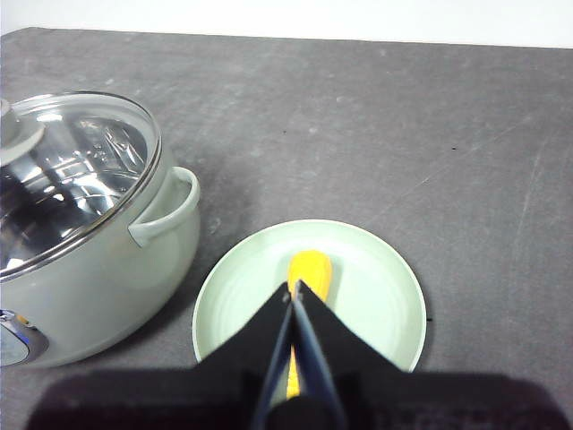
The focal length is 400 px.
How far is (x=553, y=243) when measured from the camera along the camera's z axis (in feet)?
1.292

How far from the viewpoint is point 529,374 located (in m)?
0.315

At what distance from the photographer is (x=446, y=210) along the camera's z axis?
43.7cm

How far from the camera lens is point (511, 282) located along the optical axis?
37.0cm

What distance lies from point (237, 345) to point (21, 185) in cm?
42.6

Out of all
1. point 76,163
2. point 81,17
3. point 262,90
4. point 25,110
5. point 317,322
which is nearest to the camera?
point 317,322

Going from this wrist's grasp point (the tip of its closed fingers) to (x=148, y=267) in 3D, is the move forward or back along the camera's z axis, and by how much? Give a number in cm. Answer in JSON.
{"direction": "forward", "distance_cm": 19.8}

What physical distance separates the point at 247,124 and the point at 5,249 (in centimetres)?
33.4

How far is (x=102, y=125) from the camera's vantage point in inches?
16.74

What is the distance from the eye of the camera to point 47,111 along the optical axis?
0.412 meters

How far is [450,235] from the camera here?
415 millimetres

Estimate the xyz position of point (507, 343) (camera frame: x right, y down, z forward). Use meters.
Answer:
(0.175, 0.107, 0.333)

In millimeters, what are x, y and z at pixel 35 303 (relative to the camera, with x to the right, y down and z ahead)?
(-180, 62, 283)

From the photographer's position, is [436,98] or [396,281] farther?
[436,98]

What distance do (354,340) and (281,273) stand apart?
31.2cm

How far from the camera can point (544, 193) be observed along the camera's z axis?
0.437 meters

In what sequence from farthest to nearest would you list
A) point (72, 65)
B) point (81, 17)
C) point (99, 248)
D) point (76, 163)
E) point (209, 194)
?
point (81, 17) → point (72, 65) → point (209, 194) → point (76, 163) → point (99, 248)

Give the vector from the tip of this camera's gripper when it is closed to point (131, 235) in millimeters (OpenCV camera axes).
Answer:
(-124, -10, 175)

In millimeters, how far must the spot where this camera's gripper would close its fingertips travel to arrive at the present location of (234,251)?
273

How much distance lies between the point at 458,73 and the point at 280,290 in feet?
2.012

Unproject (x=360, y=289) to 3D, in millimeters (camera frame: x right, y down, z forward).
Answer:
(63, 72, 379)

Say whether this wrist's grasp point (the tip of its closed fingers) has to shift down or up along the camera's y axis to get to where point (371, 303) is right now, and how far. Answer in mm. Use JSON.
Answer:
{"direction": "down", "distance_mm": 56}

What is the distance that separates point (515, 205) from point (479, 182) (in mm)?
47

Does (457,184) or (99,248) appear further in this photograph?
(457,184)

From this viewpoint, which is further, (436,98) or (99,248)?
(436,98)

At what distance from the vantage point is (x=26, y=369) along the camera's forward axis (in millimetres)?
368

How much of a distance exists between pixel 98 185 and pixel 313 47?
46.5cm
